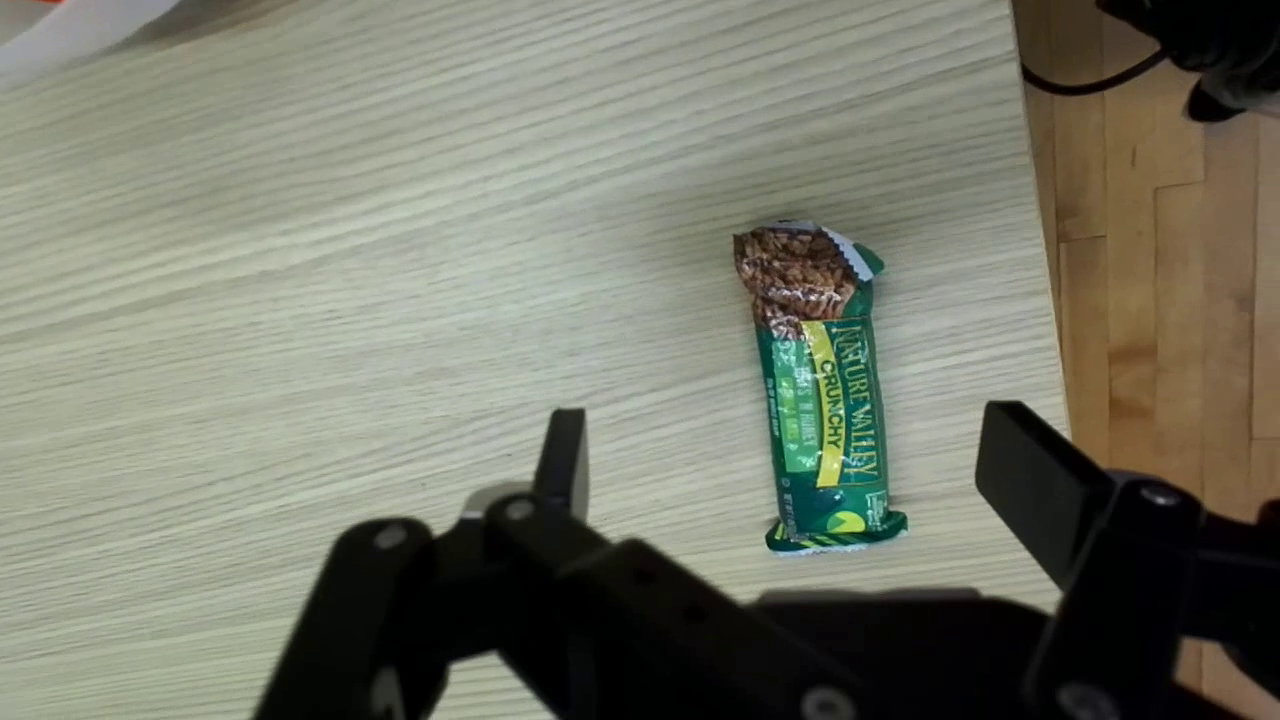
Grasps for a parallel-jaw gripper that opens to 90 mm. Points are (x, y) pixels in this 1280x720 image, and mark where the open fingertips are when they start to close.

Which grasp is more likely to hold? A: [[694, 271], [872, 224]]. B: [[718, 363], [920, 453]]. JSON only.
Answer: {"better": "B", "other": "slips"}

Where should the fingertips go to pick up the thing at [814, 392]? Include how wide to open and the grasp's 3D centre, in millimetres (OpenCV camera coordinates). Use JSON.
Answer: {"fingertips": [[737, 393], [904, 377]], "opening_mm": 64, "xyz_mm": [67, 13, 285]}

